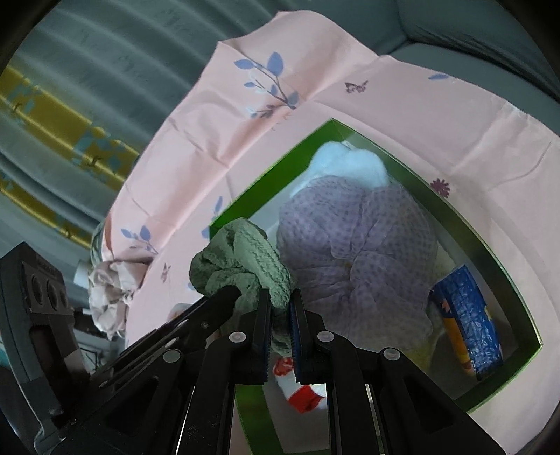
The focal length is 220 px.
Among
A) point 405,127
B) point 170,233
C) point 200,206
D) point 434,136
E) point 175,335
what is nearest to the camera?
point 175,335

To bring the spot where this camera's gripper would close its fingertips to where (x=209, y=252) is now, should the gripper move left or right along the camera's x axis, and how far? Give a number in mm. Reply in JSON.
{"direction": "left", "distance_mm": 51}

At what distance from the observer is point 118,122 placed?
67.6 centimetres

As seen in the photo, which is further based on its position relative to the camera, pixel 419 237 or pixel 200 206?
pixel 200 206

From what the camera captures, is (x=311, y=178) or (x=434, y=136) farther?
(x=434, y=136)

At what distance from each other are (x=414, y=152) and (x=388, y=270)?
193mm

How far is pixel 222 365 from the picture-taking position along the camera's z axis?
61mm

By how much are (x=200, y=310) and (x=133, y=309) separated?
655 mm

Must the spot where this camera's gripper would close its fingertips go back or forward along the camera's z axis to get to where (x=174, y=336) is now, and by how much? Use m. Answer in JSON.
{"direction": "back", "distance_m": 0.035}

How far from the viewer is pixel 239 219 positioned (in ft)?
0.48

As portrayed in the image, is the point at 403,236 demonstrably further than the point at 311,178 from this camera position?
No

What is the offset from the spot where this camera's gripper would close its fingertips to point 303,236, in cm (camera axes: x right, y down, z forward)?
(1.5, -3.8, 0.4)

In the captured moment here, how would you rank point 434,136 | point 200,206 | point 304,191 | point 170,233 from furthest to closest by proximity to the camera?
point 170,233, point 200,206, point 434,136, point 304,191

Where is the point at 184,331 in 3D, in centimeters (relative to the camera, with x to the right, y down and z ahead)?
(-5.0, 4.9, 10.0)

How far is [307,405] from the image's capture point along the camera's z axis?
14.3 cm

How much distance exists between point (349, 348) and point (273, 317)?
0.05m

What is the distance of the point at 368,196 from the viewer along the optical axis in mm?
128

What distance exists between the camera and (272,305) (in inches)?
4.27

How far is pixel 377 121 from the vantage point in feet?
0.87

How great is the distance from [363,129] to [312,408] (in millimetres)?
350

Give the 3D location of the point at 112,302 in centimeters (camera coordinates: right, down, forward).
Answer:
(-58.4, 22.3, 57.0)

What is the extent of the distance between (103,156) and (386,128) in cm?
111.8

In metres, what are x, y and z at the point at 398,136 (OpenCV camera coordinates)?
(0.161, -0.138, 0.234)

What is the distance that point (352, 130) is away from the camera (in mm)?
181

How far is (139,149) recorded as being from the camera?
0.82 meters

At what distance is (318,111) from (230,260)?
357 mm

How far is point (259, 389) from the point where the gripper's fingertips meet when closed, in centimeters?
10.3
